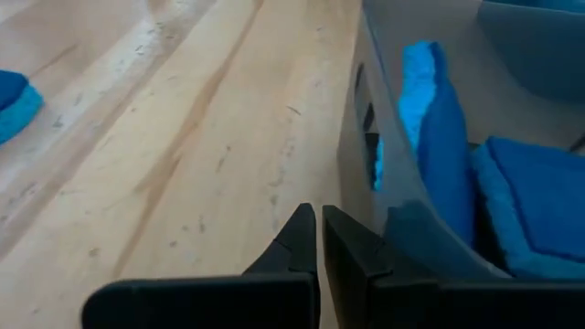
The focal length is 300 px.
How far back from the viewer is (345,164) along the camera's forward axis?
0.164 m

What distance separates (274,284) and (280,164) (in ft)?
0.449

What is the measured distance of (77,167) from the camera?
154mm

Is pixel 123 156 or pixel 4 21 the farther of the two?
pixel 4 21

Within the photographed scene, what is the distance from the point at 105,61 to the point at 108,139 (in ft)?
0.288

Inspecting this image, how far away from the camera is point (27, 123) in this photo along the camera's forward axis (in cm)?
16.9

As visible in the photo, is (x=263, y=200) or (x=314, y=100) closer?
(x=263, y=200)

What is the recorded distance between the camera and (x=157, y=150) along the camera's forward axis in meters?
0.168

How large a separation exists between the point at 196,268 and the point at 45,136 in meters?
0.123

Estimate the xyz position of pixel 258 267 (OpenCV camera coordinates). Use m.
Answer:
(-0.008, 0.021, 0.063)

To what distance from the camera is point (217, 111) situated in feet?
0.644

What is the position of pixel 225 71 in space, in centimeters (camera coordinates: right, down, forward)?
(-5.3, -7.4, 22.9)

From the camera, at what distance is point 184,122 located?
18.6 centimetres

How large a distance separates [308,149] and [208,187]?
0.064 metres

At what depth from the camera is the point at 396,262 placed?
0.210 ft

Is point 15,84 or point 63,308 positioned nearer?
point 63,308

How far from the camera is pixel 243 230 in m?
0.141
